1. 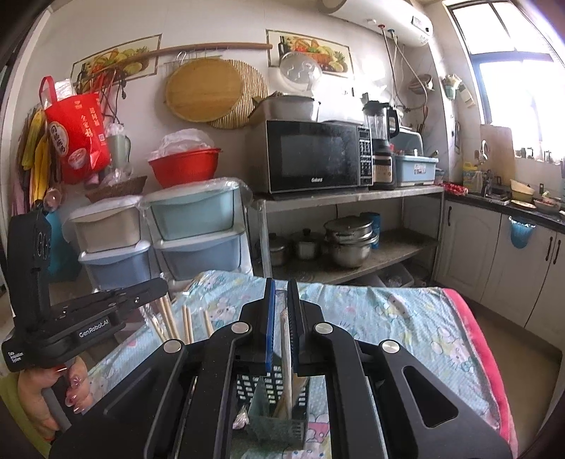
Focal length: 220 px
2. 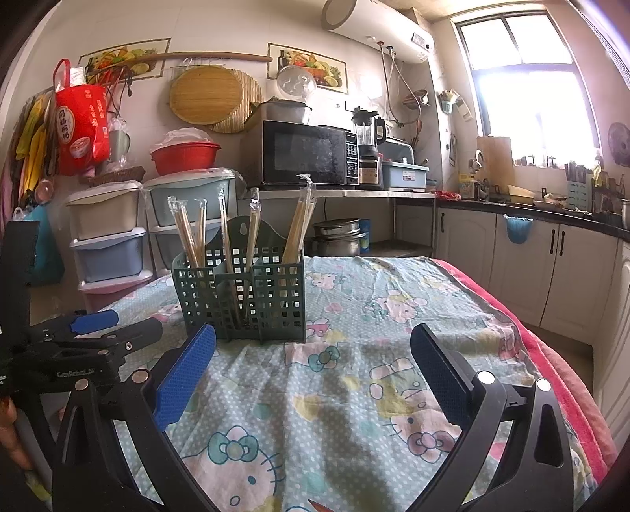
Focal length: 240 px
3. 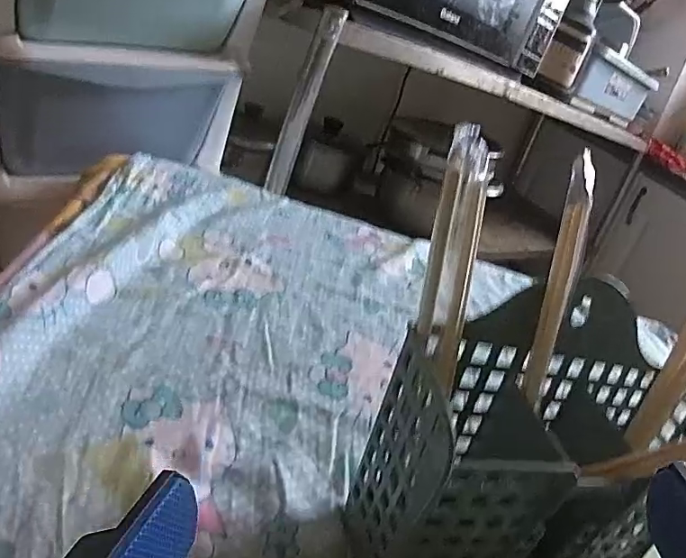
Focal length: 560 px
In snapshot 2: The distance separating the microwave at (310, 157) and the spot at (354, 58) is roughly 117.6 centimeters.
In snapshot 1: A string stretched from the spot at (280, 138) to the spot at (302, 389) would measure 69.9 centimeters.
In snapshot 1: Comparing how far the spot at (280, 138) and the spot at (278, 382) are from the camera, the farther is the spot at (280, 138).
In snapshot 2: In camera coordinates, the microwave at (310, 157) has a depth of 93.5 centimeters.
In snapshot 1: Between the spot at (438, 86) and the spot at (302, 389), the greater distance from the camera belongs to the spot at (438, 86).
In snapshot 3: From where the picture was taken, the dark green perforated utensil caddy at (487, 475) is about 19.3 centimeters away.
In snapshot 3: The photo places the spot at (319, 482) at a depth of 29.4 centimeters.
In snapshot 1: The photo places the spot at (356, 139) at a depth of 79.8 centimeters.
